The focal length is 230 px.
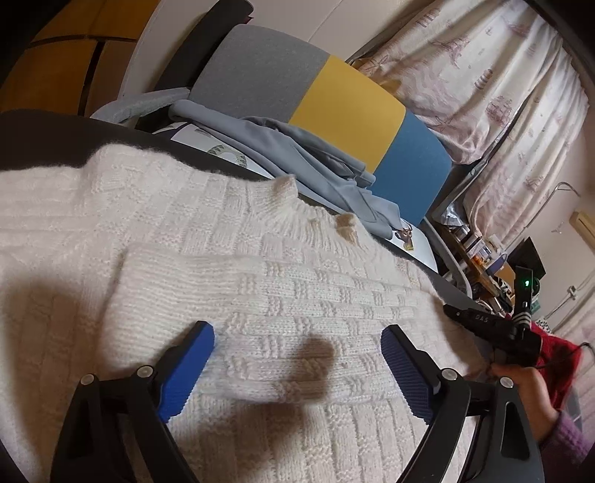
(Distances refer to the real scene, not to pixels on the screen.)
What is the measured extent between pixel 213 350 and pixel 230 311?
0.028 meters

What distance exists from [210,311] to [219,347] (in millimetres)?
23

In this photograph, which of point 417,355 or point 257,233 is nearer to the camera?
point 417,355

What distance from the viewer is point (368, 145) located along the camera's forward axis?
0.772 meters

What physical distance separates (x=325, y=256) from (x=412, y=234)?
754mm

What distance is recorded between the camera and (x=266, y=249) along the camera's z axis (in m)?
0.183

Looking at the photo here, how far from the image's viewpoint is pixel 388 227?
0.671m

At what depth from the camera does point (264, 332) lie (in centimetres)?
13.5

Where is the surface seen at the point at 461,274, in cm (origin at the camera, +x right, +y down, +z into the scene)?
(65.8, 6.0, 74.1)

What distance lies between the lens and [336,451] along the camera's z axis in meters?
0.098

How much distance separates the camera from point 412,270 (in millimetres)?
302

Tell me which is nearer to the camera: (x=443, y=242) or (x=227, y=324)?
(x=227, y=324)

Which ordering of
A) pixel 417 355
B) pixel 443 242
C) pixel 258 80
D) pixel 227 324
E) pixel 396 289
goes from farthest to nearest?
pixel 443 242, pixel 258 80, pixel 396 289, pixel 227 324, pixel 417 355

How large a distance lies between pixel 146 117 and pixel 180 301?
24.91 inches

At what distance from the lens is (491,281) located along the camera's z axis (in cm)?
120.1

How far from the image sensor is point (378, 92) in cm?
69.1

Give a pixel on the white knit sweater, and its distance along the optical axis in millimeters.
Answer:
(231,260), 155 millimeters

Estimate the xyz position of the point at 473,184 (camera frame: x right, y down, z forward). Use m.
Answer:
(1.069, -0.454, 1.026)
